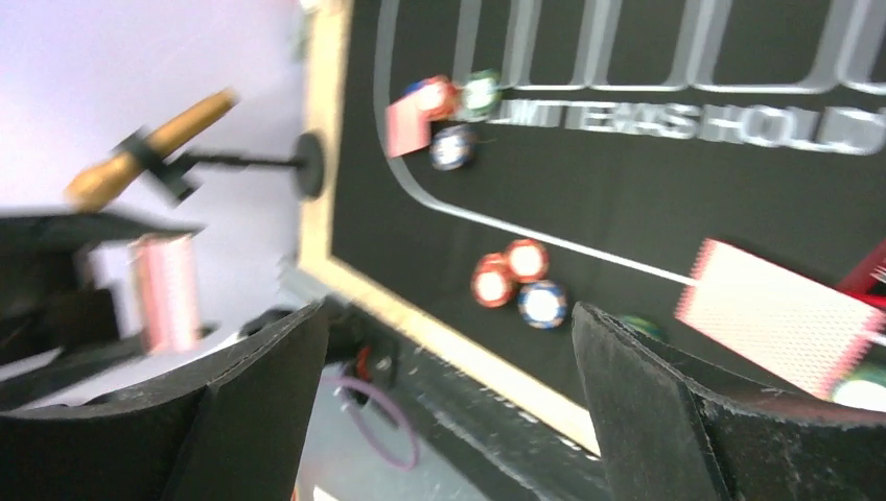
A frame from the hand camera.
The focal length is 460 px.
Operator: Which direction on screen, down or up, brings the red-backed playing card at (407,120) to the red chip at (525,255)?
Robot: down
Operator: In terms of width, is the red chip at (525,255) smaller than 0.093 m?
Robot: yes
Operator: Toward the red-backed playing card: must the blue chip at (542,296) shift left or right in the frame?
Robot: left
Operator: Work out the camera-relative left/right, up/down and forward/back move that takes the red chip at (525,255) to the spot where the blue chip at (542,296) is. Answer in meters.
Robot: right by 0.012 m; down by 0.036 m; back by 0.022 m
